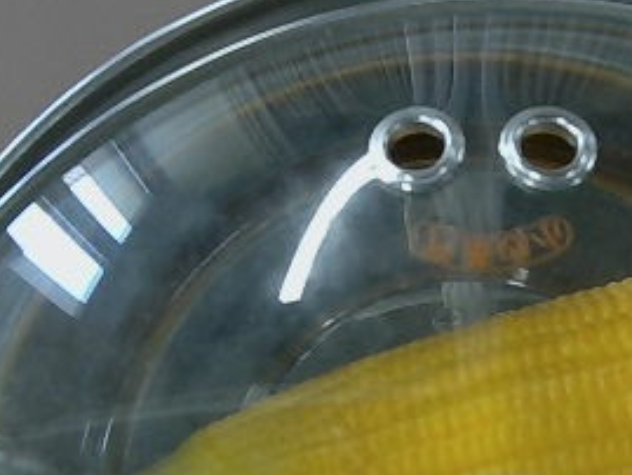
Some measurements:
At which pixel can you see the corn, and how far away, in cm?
(511, 419), 23.4 centimetres
